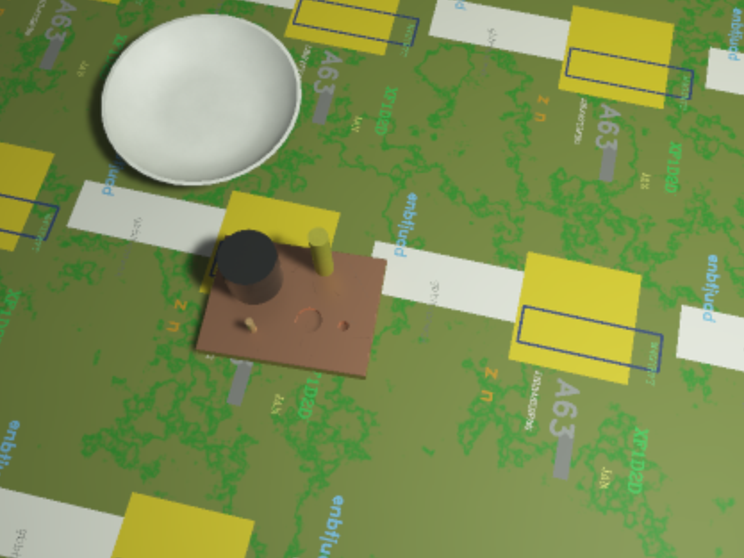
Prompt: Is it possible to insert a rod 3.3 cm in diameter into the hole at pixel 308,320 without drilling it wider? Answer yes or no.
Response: no

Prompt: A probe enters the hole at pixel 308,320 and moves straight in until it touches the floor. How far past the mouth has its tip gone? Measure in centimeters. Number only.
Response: 0.4

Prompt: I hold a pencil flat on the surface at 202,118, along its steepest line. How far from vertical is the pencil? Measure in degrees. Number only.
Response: 90

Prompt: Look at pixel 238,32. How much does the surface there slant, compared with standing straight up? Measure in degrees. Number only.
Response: 42

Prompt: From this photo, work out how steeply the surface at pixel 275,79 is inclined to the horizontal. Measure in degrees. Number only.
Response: 37

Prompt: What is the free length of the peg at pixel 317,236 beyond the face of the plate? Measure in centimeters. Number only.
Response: 5.8

